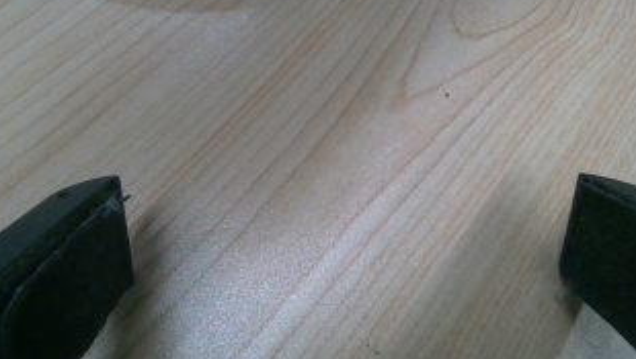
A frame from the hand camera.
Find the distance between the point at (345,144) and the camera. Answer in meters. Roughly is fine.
0.11 meters
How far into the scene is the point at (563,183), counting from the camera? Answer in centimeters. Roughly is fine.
11 centimeters
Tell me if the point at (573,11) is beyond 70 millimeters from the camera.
yep
